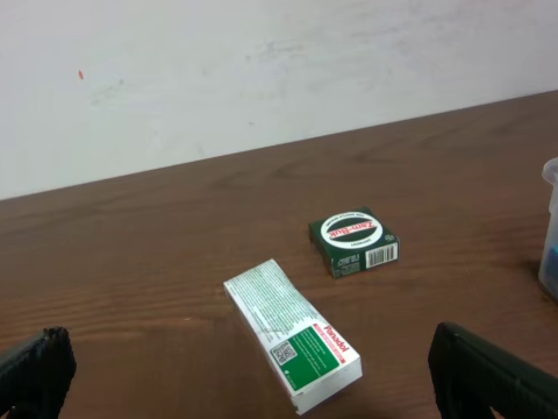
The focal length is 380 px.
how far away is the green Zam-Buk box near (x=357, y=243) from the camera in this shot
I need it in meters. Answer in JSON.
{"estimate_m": 0.334}
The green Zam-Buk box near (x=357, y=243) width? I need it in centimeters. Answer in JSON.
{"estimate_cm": 6.5}
